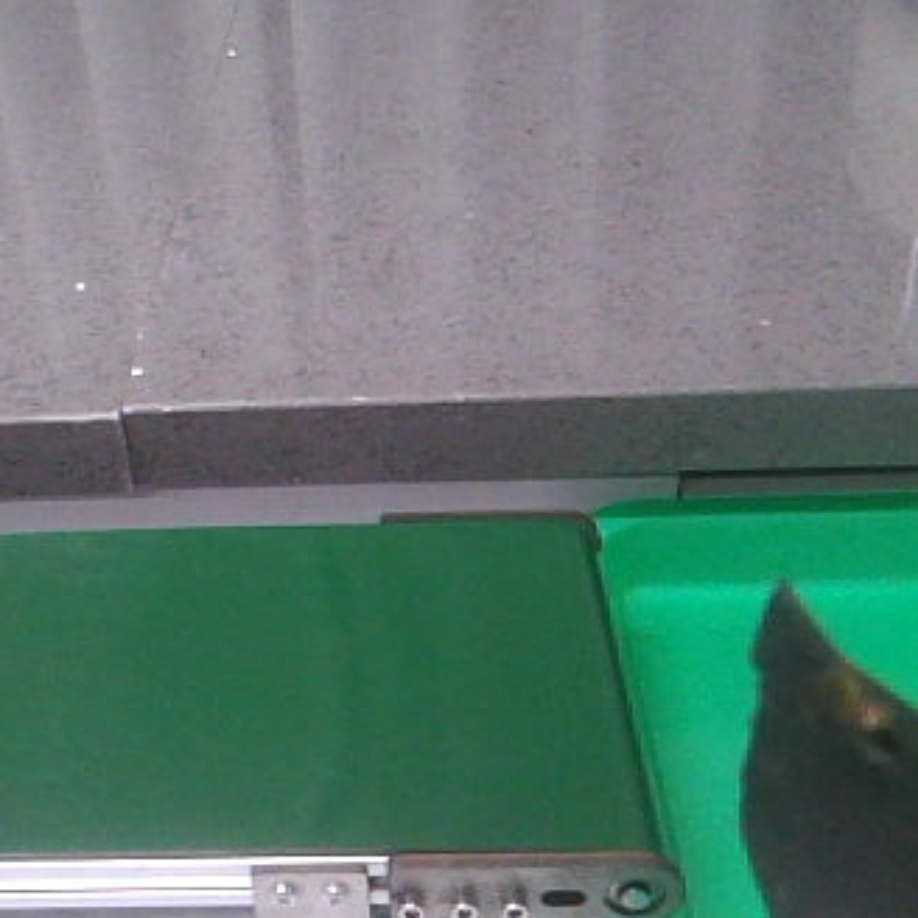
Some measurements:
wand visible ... false
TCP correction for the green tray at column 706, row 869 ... right 14 centimetres / down 24 centimetres
